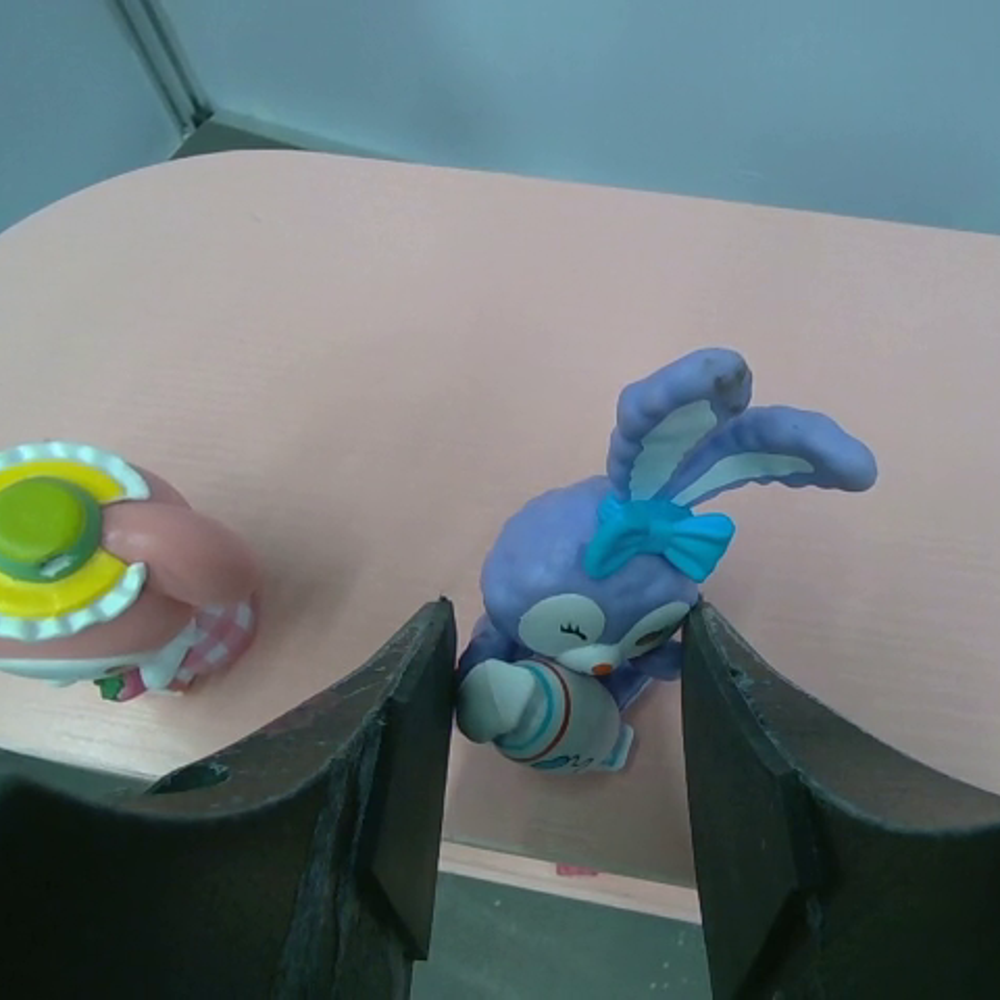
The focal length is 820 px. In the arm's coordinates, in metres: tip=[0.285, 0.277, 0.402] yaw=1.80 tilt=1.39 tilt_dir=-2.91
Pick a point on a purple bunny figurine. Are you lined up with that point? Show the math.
Purple bunny figurine: at (601, 563)
Spot straight below the gripper: (573, 617)
Error right in the picture ~ 0.005 m
Error up in the picture ~ -0.004 m
Picture right, in the arm's axes = (cos(yaw), sin(yaw)) = (cos(1.80), sin(1.80)) = (-0.227, 0.974)
Picture up, in the arm's axes = (-sin(yaw), cos(yaw)) = (-0.974, -0.227)
Move = error right * picture right + error up * picture up = 0.005 * (-0.227, 0.974) + (-0.004) * (-0.974, -0.227) = (0.003, 0.006) m
Target = tip + move = (0.285, 0.277) + (0.003, 0.006) = (0.288, 0.283) m
Distance to move = sqrt(0.003**2 + 0.006**2) = 0.007 m
Lined up (within 0.02 m)? 0.007 < 0.02, so yes
